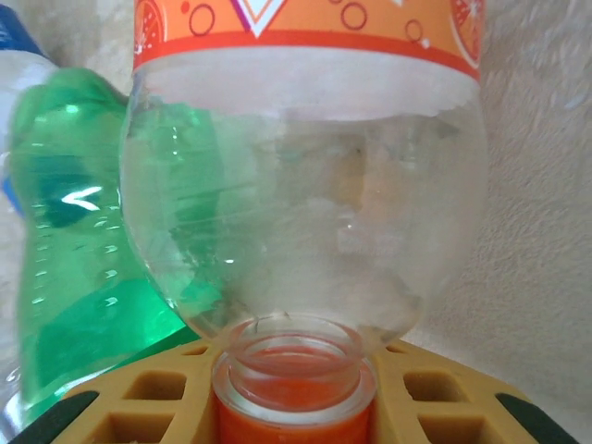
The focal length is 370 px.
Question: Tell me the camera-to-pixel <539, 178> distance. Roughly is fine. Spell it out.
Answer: Eighty-six millimetres.

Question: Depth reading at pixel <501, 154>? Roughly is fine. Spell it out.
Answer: Ninety millimetres.

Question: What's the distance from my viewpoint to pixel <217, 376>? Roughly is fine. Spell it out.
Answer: Sixty-nine millimetres.

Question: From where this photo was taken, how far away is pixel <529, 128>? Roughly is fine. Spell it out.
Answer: Eighty-seven millimetres.

